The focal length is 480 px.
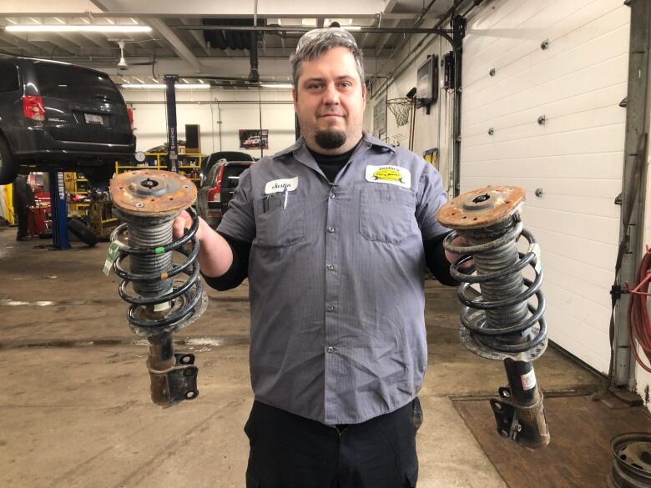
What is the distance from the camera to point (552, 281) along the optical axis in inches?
156

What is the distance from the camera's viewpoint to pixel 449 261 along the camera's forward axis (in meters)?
1.38

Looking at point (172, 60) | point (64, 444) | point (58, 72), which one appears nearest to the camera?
point (64, 444)

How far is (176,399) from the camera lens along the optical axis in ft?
4.07

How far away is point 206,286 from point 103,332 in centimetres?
197

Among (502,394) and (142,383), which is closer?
(502,394)

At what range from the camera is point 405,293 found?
1384 mm

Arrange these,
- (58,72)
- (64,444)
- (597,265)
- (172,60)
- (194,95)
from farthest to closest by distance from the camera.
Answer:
(194,95) > (172,60) > (58,72) > (597,265) > (64,444)

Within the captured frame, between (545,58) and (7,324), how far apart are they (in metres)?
5.49

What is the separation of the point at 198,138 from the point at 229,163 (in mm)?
7323

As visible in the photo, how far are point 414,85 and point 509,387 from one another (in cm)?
843

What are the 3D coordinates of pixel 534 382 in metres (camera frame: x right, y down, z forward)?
(0.49, 0.33, 1.15)

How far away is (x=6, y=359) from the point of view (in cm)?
384

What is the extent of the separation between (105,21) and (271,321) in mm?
10192

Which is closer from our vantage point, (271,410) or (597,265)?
(271,410)

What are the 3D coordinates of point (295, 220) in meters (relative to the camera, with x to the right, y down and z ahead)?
(-0.09, -0.07, 1.40)

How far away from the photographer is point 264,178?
151 centimetres

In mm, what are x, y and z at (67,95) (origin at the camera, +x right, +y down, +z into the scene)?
(-3194, -1837, 5992)

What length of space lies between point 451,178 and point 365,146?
503cm

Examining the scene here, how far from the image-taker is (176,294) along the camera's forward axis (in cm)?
115

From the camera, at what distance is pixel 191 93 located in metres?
15.9

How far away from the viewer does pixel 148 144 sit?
1630cm
